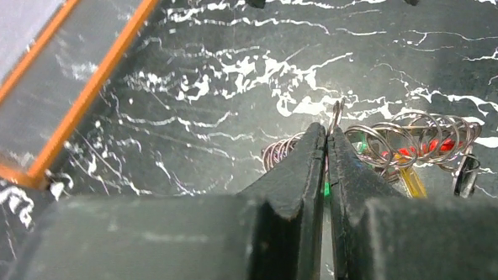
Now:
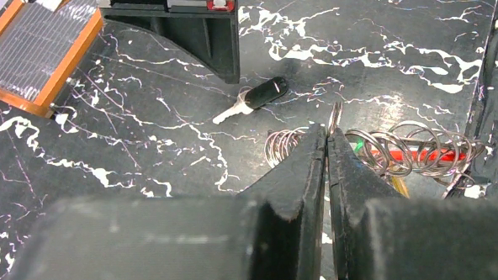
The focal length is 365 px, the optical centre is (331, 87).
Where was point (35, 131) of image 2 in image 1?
[29, 204]
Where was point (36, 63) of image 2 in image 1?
[36, 127]
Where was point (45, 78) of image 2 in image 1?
[42, 143]
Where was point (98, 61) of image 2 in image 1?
[97, 123]
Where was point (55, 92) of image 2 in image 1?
[52, 158]
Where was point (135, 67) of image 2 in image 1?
[135, 129]
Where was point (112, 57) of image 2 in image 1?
[112, 118]
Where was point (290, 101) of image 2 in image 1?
hidden
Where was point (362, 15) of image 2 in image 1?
[379, 60]
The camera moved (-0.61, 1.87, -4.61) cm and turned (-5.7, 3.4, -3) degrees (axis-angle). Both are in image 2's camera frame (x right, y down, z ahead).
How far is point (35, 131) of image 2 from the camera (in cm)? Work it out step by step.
Match in image 1: (29, 204)
Lens distortion: too large to triangulate
Depth by eye ≈ 44.0 cm
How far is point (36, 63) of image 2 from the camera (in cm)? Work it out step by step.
Match in image 1: (36, 127)
Lens distortion: too large to triangulate
Depth by eye ≈ 48.2 cm
